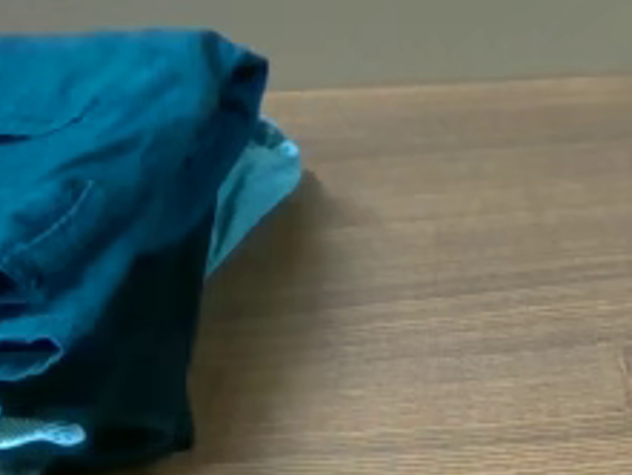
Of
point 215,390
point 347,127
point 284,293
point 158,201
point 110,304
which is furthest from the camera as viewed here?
point 347,127

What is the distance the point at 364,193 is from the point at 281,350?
129 millimetres

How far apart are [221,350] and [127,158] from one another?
104mm

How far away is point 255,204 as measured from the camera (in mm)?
452

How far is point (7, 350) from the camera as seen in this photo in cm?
28.3

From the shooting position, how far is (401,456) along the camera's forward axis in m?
0.336

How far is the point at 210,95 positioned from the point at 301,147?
0.165m

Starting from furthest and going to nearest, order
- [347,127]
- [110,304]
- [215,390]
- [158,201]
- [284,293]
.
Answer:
[347,127]
[284,293]
[215,390]
[158,201]
[110,304]

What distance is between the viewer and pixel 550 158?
1.648 feet

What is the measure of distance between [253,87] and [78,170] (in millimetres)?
135

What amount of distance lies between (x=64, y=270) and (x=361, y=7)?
34.3 cm

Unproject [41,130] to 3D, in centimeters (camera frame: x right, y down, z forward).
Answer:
(-9.6, -3.9, 35.8)

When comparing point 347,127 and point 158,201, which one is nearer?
point 158,201

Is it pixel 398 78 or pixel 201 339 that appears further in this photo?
pixel 398 78

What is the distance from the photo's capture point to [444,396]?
359 mm

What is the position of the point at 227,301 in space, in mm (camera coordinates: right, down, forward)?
(-37, 28, 431)

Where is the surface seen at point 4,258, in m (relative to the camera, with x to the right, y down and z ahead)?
(-0.086, 0.006, 0.286)

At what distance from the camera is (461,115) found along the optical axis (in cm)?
56.0

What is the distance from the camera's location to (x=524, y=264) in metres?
0.422

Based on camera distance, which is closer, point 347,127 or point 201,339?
point 201,339

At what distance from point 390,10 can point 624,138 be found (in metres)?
0.171

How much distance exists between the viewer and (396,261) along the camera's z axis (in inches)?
17.28

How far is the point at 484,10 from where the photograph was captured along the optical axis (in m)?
0.575
